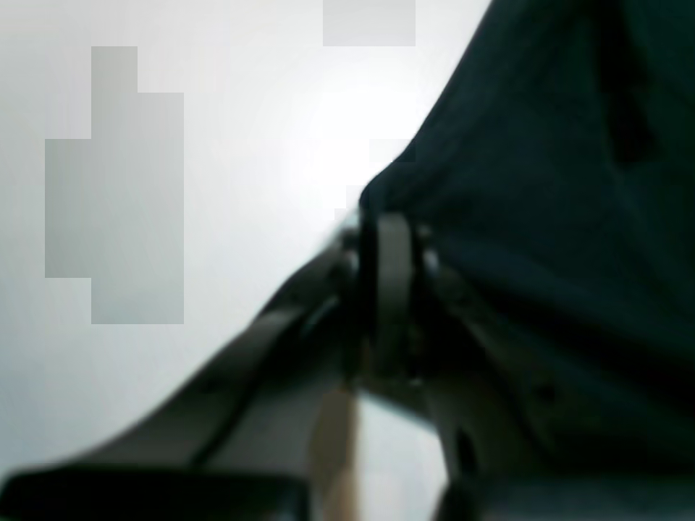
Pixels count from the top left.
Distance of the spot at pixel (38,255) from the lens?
Roughly 13.8 cm.
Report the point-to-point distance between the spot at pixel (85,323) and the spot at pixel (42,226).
Roughly 3.7 cm.
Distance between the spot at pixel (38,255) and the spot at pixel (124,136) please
Roughly 5.1 cm.
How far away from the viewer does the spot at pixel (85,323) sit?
Roughly 13.5 cm.
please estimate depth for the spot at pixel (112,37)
Roughly 16.0 cm.
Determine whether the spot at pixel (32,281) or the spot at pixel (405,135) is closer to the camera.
The spot at pixel (32,281).
